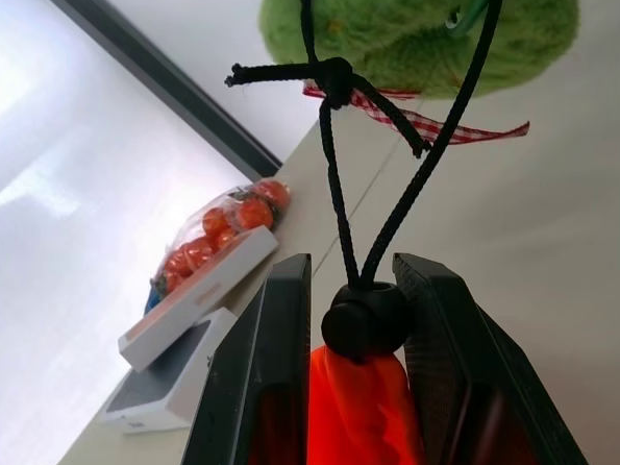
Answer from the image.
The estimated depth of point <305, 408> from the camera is six centimetres.
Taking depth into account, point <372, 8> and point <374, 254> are six centimetres apart.
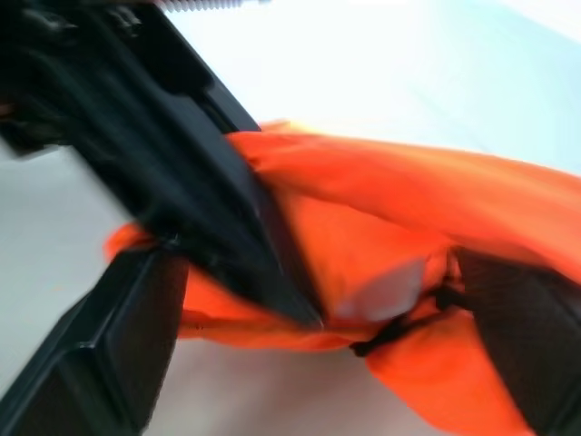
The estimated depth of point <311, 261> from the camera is nine centimetres.
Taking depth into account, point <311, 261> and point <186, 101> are five centimetres apart.
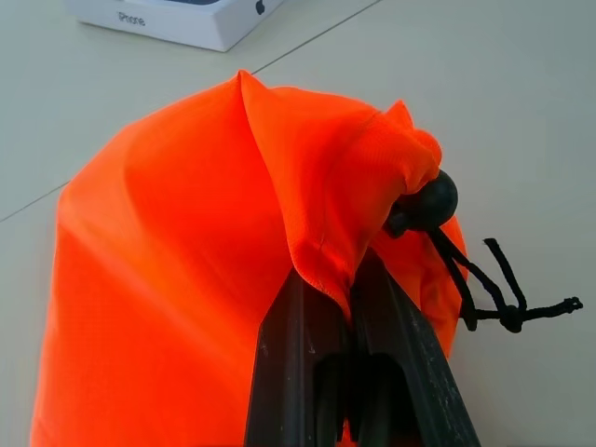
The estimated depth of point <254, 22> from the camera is twenty-seven centimetres.
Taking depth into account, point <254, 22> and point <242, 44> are two centimetres apart.
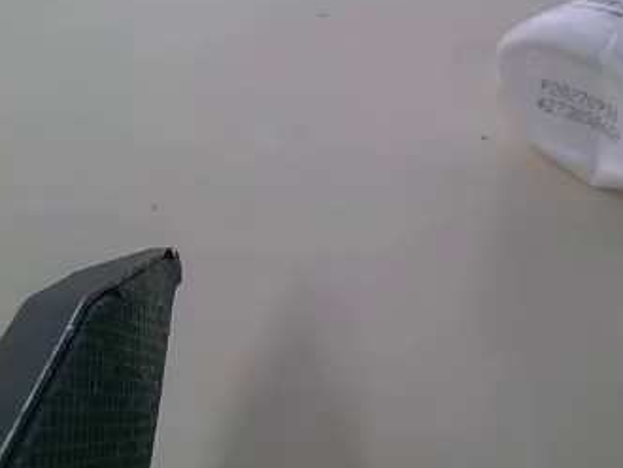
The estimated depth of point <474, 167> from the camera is sixteen centimetres.
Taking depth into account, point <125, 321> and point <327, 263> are six centimetres apart.
